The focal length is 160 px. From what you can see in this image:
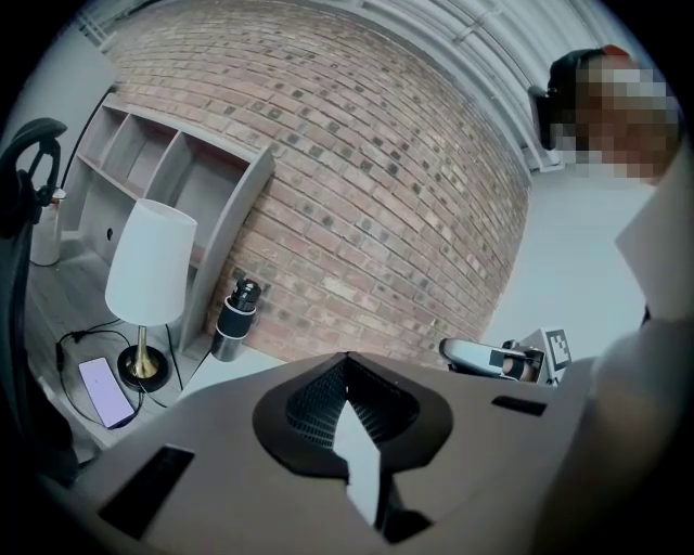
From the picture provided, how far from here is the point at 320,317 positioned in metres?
0.55

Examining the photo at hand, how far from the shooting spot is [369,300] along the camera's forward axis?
0.59 metres

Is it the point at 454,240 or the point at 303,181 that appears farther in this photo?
the point at 454,240

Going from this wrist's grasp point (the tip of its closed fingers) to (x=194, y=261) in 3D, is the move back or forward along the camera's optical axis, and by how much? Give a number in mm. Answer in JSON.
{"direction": "forward", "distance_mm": 190}

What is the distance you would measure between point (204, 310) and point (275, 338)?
254 millimetres

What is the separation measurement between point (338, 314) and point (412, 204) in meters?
0.49

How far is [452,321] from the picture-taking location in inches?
28.75

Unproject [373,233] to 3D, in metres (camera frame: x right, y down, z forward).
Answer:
(0.094, -0.143, 0.544)

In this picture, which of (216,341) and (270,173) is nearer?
(216,341)

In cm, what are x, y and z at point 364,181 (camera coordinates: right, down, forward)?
(6.3, -31.5, 50.3)

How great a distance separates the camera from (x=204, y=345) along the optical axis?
39.7 cm

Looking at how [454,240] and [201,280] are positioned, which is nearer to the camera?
[201,280]

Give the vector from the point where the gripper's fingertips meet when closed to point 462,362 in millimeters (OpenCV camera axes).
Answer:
(131, 51, 48)

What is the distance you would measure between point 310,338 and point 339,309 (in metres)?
0.15

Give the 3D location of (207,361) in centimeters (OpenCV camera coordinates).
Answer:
(-38.3, 23.9, 34.5)

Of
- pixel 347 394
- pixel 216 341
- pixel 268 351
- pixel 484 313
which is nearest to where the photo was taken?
pixel 347 394

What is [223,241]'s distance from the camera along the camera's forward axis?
35.9 cm

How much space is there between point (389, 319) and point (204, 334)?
0.68 m

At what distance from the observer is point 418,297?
641 millimetres

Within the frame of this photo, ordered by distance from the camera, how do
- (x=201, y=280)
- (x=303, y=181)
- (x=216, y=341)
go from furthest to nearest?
(x=303, y=181)
(x=216, y=341)
(x=201, y=280)

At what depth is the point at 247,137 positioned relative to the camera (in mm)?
384

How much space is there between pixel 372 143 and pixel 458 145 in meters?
0.47

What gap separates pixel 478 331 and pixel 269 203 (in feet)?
4.09

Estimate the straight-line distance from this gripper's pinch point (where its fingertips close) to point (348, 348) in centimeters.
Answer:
54.7

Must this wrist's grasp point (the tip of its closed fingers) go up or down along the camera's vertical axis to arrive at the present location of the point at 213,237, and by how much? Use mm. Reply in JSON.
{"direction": "up", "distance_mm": 138}

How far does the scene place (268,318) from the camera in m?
0.51

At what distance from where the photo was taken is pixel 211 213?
1.287 ft
